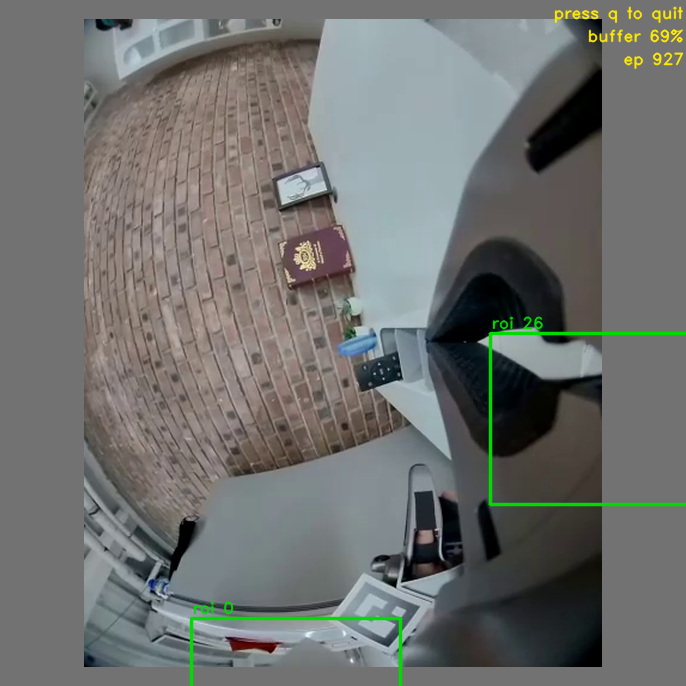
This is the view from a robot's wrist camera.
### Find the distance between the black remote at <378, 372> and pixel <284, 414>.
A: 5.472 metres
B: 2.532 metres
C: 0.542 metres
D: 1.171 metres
C

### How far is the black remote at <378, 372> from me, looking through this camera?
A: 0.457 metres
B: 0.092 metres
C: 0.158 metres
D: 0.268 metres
D

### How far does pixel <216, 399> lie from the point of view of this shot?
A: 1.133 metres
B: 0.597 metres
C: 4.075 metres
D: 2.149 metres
B

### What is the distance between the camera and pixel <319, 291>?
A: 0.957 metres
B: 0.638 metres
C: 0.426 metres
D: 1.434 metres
B

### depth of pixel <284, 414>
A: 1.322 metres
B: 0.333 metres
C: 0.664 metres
C

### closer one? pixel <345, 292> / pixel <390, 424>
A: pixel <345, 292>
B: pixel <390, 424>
A

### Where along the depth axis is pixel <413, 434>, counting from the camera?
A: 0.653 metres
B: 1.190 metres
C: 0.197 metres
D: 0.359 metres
A

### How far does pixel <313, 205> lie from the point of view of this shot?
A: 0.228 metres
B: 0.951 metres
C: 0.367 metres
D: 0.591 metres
D

